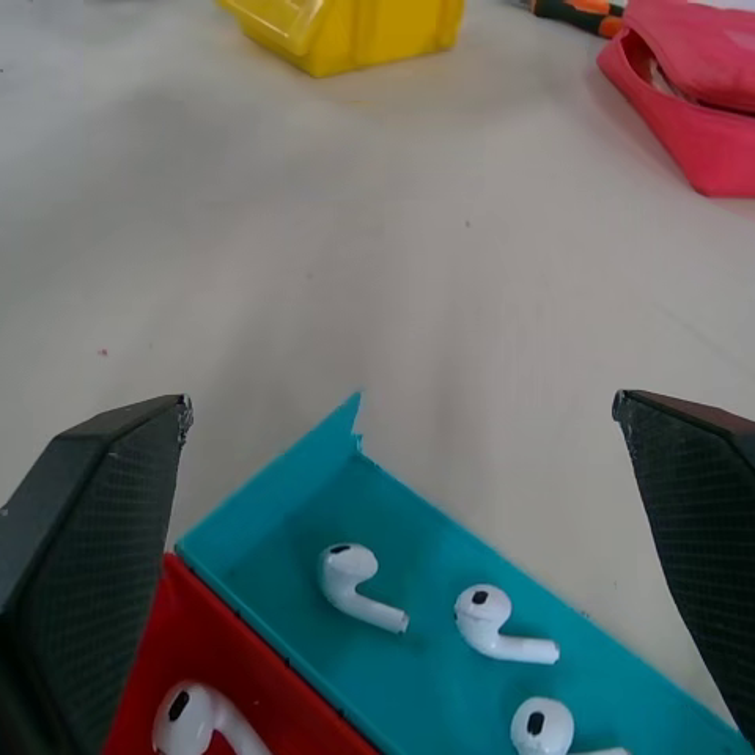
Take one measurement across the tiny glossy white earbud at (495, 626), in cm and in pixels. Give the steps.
Real span ~ 2.6 cm
Endpoints: (462, 593), (529, 661)
Span in the image = sqrt((529 - 462)**2 + (661 - 593)**2) = 95 px
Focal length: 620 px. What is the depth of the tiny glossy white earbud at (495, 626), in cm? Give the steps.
Depth = focal length * real span / span in the image = 620 * 2.6 / 95 = 17.0 cm
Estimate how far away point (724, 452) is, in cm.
7.4
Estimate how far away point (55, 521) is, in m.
0.062
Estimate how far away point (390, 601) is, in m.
0.182
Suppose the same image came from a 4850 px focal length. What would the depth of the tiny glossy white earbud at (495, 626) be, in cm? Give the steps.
Depth = focal length * real span / span in the image = 4850 * 2.6 / 95 = 132.7 cm
